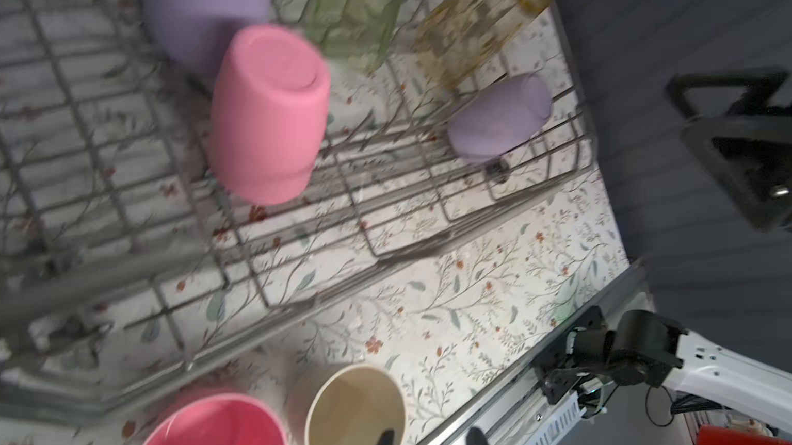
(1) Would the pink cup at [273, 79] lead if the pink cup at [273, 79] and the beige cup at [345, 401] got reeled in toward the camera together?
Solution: yes
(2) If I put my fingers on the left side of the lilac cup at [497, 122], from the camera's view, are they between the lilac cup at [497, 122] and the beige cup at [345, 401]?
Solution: yes
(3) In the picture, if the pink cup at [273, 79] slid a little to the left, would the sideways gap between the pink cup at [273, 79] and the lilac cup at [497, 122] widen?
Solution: yes
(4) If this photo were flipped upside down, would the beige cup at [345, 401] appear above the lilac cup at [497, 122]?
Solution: yes
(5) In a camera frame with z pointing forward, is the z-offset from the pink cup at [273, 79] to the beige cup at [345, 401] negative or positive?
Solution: positive
